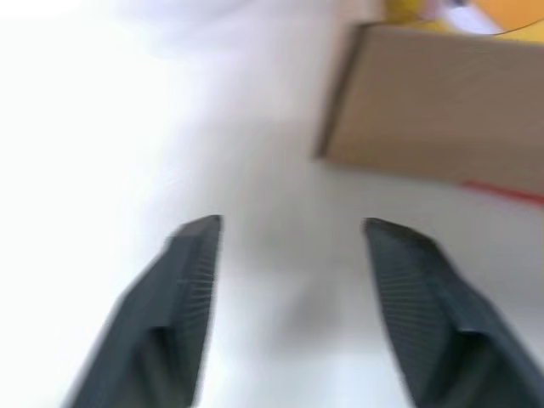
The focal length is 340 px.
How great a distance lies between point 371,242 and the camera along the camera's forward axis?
0.308 ft

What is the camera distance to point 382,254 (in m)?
0.088

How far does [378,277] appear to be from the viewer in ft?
0.298

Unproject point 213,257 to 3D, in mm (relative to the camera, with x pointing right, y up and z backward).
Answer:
(-15, -13, -85)

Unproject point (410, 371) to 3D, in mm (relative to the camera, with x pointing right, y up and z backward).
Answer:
(31, -37, -73)

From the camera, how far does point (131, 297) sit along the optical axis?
6.5cm

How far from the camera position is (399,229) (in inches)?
3.29

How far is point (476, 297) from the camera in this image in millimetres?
62

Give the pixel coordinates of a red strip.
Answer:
(501, 190)

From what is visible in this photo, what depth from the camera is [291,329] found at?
0.099 meters

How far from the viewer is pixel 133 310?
62mm

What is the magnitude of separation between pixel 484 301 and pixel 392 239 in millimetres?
24
